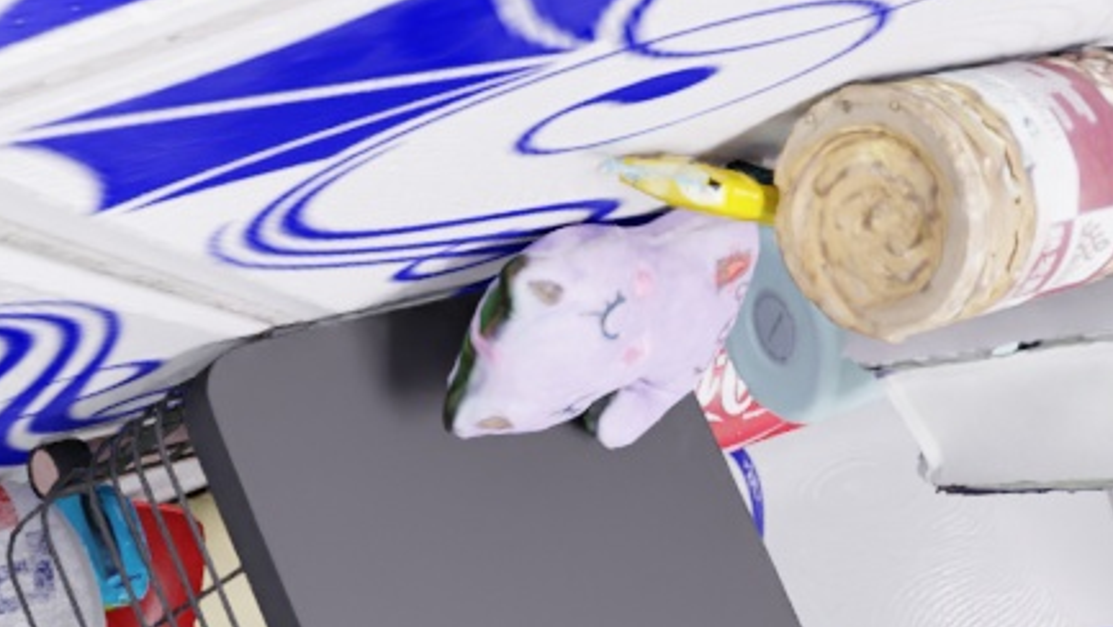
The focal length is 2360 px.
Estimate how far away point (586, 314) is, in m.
0.595
